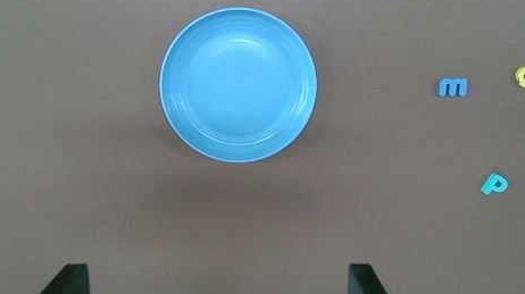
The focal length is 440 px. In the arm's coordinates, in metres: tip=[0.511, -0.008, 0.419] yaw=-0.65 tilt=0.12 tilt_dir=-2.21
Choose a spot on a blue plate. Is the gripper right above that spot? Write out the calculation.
Blue plate: at (238, 70)
Spot straight below the gripper: (239, 87)
Error right in the image ≈ -0.001 m
Error up in the image ≈ 0.022 m
Image right, in the arm's axes = (cos(yaw), sin(yaw)) = (cos(-0.65), sin(-0.65)) = (0.796, -0.605)
Image up, in the arm's axes = (-sin(yaw), cos(yaw)) = (0.605, 0.796)
Move = error right × image right + error up × image up = -0.001 × (0.796, -0.605) + 0.022 × (0.605, 0.796) = (0.013, 0.018) m
New position = tip + move = (0.511, -0.008) + (0.013, 0.018) = (0.524, 0.010) m
Length of the move = √(0.013² + 0.018²) = 0.022 m
Lined up (within 0.02 m)? 0.022 ≥ 0.02, so no
